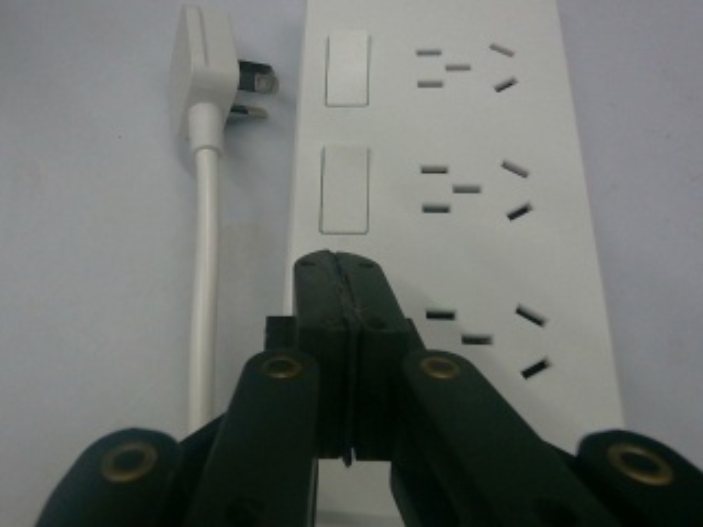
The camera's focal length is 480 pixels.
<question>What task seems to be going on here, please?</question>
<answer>Operating a power strip, perhaps pressing a switch</answer>
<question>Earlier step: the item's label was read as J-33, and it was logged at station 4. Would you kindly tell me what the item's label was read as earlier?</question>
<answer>The item's label was read as J-33.</answer>
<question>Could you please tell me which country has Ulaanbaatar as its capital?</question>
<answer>Mongolia</answer>
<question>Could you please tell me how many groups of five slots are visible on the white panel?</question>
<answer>There are three groups of five slots visible.</answer>
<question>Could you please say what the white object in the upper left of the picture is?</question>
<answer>A power plug</answer>
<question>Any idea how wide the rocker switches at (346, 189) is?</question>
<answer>~13 mm</answer>
